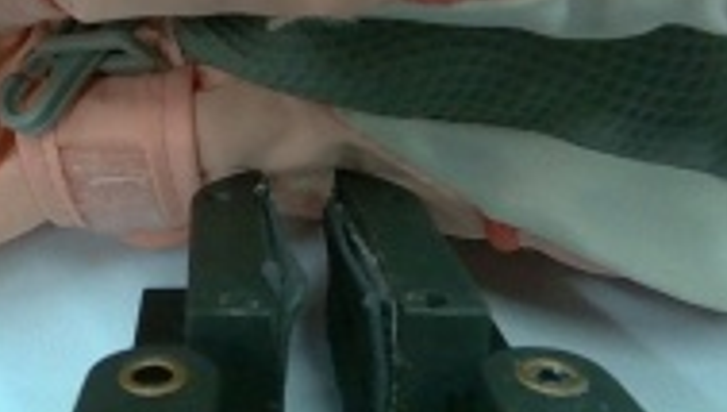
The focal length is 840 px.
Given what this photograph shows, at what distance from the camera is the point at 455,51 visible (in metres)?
0.09

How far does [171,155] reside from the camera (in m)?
0.10

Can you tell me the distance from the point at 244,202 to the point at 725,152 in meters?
0.05

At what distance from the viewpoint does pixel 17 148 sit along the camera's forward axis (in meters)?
0.10

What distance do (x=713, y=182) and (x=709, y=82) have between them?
0.01m

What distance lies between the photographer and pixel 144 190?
104 mm

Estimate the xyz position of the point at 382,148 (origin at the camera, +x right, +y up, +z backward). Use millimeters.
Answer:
(2, 7, -99)

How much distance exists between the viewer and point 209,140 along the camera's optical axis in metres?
0.10

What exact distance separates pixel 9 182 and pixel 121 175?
1.5cm

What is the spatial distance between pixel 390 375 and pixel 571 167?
0.04 meters

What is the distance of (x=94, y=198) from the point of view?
0.343 ft

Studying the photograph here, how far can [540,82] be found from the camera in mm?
92

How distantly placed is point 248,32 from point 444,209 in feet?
0.12

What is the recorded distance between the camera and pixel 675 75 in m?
0.09

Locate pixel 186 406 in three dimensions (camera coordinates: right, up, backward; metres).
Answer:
(-0.014, -0.016, -0.066)

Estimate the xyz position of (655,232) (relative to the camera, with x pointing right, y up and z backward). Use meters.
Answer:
(0.032, -0.003, -0.101)

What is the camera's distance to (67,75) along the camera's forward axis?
9.1 cm
